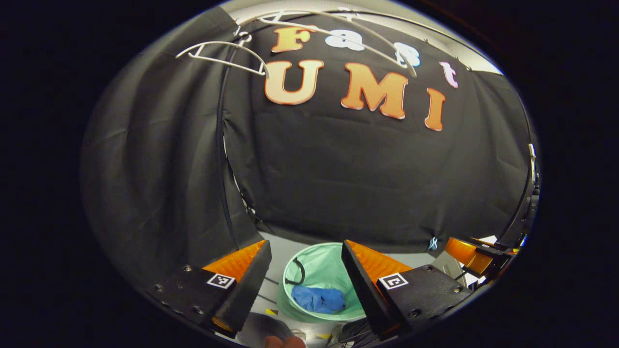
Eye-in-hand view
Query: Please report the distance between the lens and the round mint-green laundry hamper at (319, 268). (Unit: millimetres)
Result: 585 mm.
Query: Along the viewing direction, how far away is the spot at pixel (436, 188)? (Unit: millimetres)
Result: That's 801 mm.
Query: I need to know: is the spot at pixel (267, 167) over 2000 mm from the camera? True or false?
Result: false
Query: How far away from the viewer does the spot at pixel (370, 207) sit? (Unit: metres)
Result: Looks like 0.943 m.
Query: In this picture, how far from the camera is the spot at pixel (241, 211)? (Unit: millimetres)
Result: It's about 1016 mm away.
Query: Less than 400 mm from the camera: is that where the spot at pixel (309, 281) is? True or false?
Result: false
